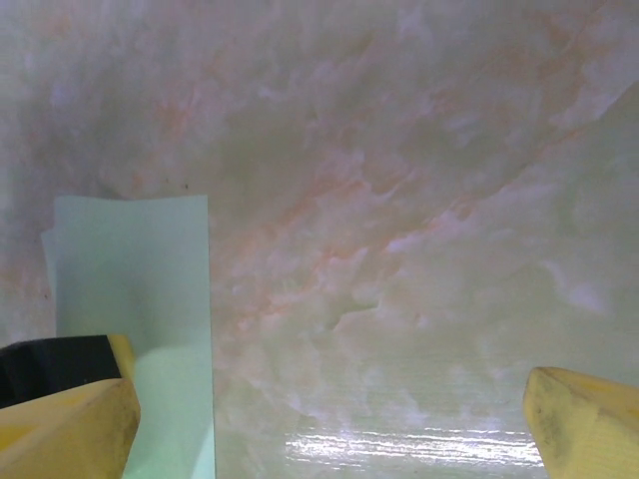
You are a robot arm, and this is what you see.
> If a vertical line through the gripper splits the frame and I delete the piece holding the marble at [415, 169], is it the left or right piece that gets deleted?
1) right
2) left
1
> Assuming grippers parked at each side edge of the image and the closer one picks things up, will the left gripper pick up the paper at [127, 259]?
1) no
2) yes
2
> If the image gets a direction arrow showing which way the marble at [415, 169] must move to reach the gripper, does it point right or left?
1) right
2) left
2
